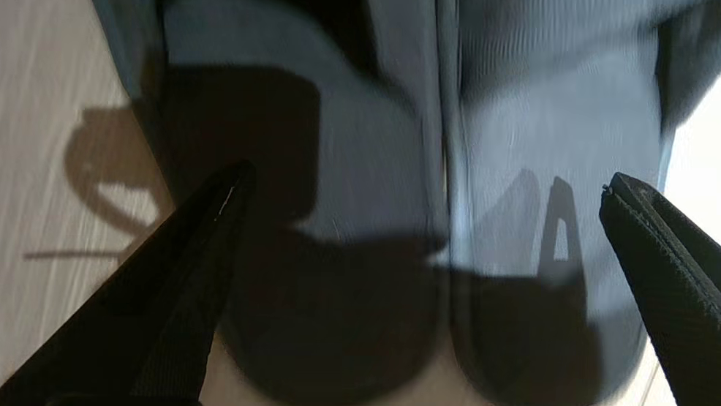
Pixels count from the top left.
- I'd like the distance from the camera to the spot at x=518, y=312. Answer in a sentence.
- I'd estimate 16.5 cm.
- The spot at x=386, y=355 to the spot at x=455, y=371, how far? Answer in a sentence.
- The distance is about 2.7 cm.
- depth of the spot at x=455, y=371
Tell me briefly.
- Estimated at 16.9 cm.
